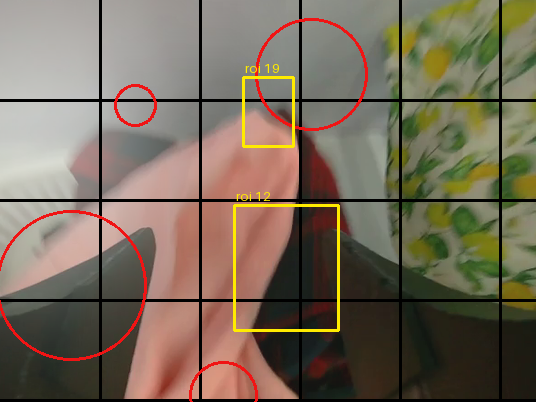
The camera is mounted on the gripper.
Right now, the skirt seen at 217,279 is 6 cm from the gripper tips.
